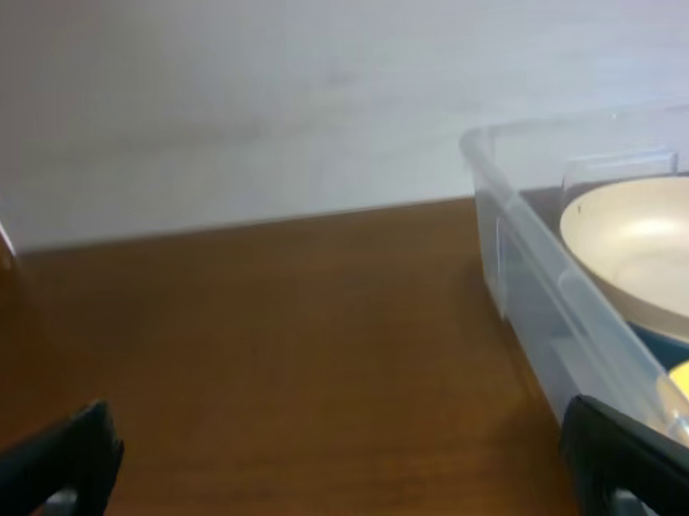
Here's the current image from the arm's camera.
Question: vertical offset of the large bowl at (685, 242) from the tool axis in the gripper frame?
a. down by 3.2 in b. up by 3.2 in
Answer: a

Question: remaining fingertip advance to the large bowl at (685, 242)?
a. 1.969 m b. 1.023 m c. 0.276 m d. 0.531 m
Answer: c

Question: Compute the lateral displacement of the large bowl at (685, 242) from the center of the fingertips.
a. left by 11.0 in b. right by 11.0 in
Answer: b

